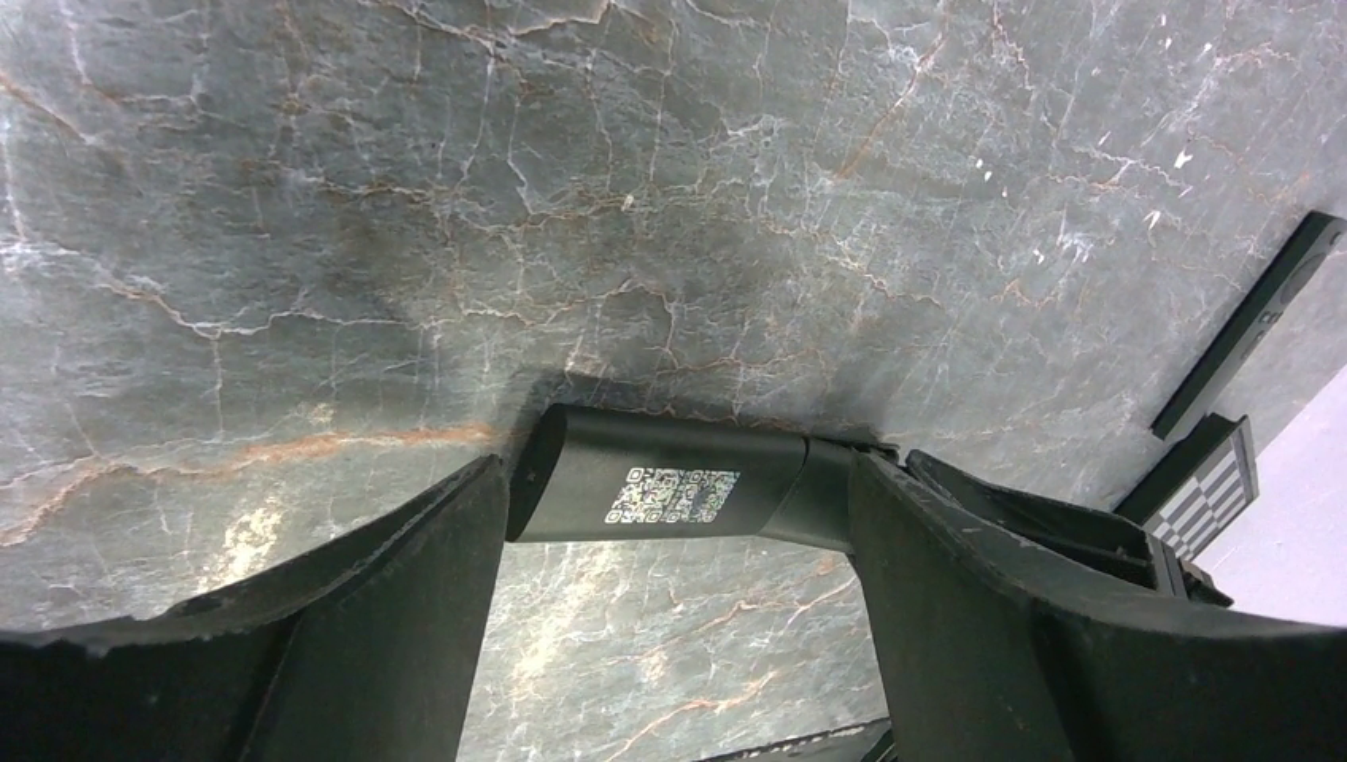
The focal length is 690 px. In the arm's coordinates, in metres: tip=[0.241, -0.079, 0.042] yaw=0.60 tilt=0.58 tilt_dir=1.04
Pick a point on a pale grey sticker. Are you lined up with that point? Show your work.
Pale grey sticker: pixel (671, 496)
Where the gripper would land: (604, 383)
Gap right in the image ≈ 0.010 m
Gap up in the image ≈ -0.033 m
Image right, in the arm's axes = (cos(yaw), sin(yaw)) = (cos(0.60), sin(0.60)) = (0.825, 0.565)
Image up, in the arm's axes = (-sin(yaw), cos(yaw)) = (-0.565, 0.825)
Move = gap right * image right + gap up * image up = 0.010 * (0.825, 0.565) + (-0.033) * (-0.565, 0.825) = (0.027, -0.022) m
Target = tip + move = (0.241, -0.079) + (0.027, -0.022) = (0.268, -0.101) m
Length of the move = sqrt(0.027^2 + (-0.022)^2) = 0.035 m
Lined up (within 0.02 m)? 0.035 >= 0.02, so no
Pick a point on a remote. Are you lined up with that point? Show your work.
Remote: pixel (1316, 237)
Where the gripper would land: (604, 383)
Gap right in the image ≈ 0.410 m
Gap up in the image ≈ -0.055 m, after correcting for the viewing angle (in raw pixels, the point is above the landing spot)
Image right, in the arm's axes = (cos(yaw), sin(yaw)) = (cos(0.60), sin(0.60)) = (0.825, 0.565)
Image up, in the arm's axes = (-sin(yaw), cos(yaw)) = (-0.565, 0.825)
Move = gap right * image right + gap up * image up = 0.410 * (0.825, 0.565) + (-0.055) * (-0.565, 0.825) = (0.369, 0.186) m
Target = tip + move = (0.241, -0.079) + (0.369, 0.186) = (0.610, 0.107) m
Length of the move = sqrt(0.369^2 + 0.186^2) = 0.413 m
Lined up (within 0.02 m)? 0.413 >= 0.02, so no
